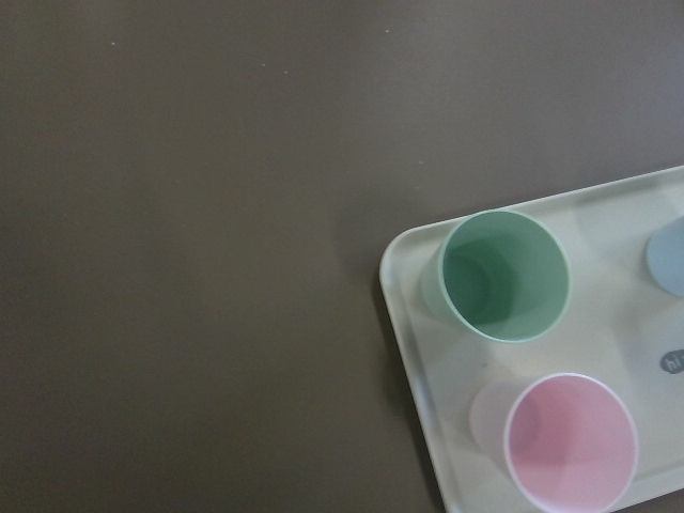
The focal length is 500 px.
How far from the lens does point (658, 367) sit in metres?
0.369

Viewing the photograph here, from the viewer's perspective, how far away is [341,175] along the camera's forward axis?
0.367m

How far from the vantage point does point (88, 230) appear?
343 mm

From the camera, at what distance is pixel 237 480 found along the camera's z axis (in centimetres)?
33.0

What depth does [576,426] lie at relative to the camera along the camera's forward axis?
31.9 centimetres

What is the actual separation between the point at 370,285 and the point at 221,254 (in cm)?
10.7

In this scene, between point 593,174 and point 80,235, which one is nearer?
point 80,235

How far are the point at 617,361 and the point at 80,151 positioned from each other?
417 mm

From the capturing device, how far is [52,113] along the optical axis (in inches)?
13.87

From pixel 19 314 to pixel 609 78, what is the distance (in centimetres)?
47.4

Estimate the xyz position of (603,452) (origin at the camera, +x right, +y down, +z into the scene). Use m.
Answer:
(0.155, 0.115, 0.294)

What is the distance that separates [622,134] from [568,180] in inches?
2.46

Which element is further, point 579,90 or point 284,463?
point 579,90

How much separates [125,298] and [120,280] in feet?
0.043

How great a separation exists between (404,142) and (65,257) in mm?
254

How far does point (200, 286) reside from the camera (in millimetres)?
345

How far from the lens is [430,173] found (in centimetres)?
37.4

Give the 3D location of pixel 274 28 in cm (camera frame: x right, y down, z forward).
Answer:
(-5.2, -17.6, 37.8)

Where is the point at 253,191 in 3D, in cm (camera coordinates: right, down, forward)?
(-6.4, -4.9, 35.8)

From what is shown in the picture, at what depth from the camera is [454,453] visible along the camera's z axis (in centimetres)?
34.5

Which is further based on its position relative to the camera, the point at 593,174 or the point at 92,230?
the point at 593,174
